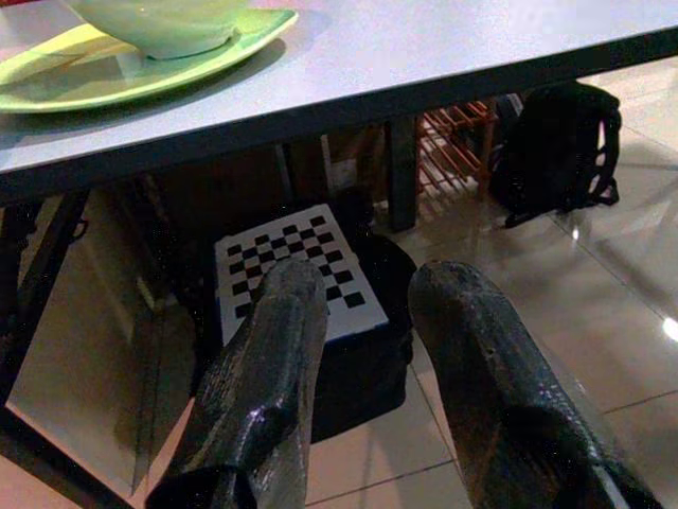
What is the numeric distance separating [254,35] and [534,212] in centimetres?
102.0

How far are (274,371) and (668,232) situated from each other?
3.996ft

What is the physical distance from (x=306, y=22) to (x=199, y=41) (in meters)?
0.089

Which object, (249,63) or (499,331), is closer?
(499,331)

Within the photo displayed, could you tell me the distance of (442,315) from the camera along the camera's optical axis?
0.084 meters

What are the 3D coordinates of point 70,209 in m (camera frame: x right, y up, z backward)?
(-0.372, 0.058, -0.604)

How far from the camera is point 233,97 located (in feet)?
0.790

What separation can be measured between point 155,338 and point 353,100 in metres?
0.931

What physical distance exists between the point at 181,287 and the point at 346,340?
22.92 inches

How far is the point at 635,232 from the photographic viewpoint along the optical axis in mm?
1008

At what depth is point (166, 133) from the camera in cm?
21.7

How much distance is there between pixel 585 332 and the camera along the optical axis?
848mm

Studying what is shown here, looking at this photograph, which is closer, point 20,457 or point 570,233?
point 20,457

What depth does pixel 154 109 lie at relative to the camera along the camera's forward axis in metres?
0.243

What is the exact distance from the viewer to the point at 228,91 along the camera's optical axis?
0.811 feet

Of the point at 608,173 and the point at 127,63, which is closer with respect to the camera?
the point at 127,63

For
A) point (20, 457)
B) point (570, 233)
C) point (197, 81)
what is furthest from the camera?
point (570, 233)

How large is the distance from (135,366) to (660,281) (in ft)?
3.672

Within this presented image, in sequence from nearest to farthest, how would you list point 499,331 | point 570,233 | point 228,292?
point 499,331
point 228,292
point 570,233

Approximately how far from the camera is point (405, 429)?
778 millimetres

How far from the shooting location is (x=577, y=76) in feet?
0.812

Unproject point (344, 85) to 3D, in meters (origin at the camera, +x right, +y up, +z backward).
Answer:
(0.005, 0.089, -0.231)

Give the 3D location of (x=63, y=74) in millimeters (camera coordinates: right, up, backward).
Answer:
(-196, 127, -310)
